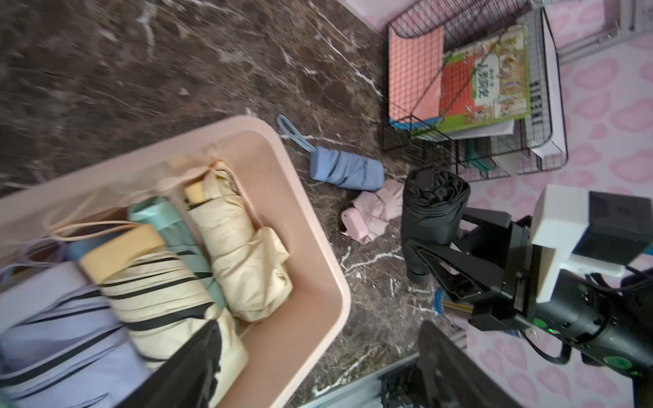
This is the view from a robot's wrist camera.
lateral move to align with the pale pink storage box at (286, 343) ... 3.4 cm left.
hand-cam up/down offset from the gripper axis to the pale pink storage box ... 14.4 cm down.
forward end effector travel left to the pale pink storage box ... 9.0 cm.
